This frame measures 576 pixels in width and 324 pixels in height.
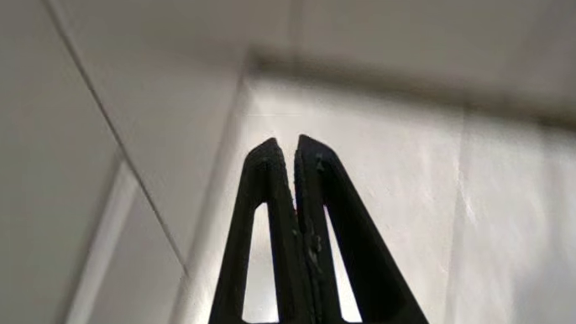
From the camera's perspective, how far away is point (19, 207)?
0.275 meters

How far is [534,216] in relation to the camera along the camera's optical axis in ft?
2.937

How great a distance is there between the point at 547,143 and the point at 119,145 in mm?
775

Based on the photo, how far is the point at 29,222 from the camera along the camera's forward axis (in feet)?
0.948

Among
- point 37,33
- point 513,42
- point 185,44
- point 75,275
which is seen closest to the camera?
point 37,33

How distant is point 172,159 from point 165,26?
0.523 ft

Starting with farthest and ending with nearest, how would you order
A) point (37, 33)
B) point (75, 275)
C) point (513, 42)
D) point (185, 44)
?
point (513, 42) → point (185, 44) → point (75, 275) → point (37, 33)

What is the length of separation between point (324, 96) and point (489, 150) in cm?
28.9

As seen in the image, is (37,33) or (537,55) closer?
(37,33)

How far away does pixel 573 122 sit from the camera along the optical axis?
95.4 cm

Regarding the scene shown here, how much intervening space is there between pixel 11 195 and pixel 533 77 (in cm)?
77.1

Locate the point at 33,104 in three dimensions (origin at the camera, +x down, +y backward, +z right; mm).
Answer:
(-29, -268, -129)

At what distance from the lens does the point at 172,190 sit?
59.8 centimetres

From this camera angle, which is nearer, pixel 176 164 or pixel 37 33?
pixel 37 33

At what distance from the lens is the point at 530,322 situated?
0.835 meters

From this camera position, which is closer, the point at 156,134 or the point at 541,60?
the point at 156,134

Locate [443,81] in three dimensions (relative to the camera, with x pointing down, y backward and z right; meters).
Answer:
(-0.127, -0.891, 0.244)

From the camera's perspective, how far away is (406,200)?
896 mm

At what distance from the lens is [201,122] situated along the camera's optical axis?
67.3 centimetres

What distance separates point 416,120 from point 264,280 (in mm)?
378

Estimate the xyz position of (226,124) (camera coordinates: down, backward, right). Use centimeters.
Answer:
(-5.9, -85.8, -10.0)

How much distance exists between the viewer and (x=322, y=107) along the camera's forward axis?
957mm

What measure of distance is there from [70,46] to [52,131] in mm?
48
